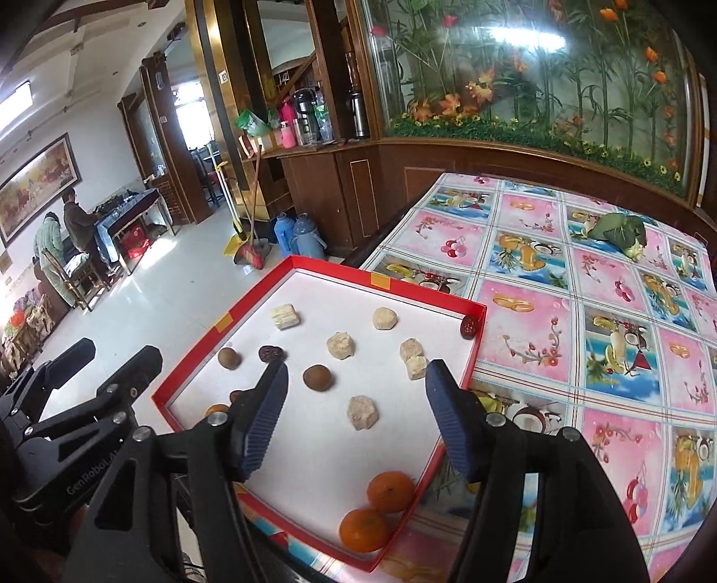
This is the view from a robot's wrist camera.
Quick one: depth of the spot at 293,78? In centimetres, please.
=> 146.1 centimetres
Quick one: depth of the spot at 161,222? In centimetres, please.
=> 312.9 centimetres
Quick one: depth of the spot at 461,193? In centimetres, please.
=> 53.7 centimetres
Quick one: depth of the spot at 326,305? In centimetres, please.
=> 32.6 centimetres
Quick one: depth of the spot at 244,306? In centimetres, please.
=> 31.8 centimetres
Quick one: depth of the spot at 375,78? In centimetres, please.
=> 110.9 centimetres
